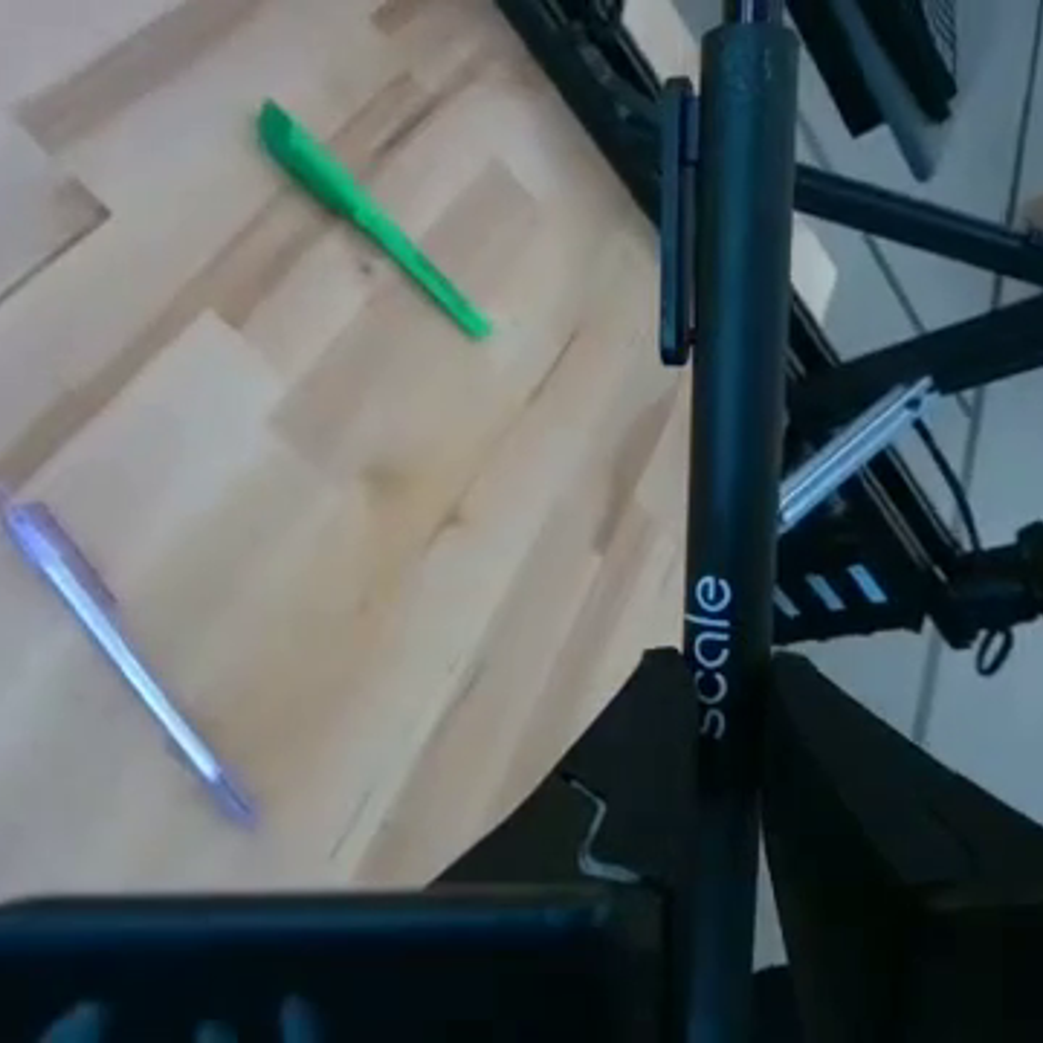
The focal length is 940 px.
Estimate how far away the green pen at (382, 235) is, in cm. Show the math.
Actual span ≈ 13.4 cm
Endpoints: (261, 114), (482, 336)
Apparent span = √((482 − 261)² + (336 − 114)²) = 313 px
Distance from the camera = focal length × actual span ÷ apparent span = 940 × 13.4 ÷ 313 = 40.2 cm
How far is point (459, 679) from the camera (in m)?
0.42
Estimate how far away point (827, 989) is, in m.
0.07
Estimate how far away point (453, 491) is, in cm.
43.5
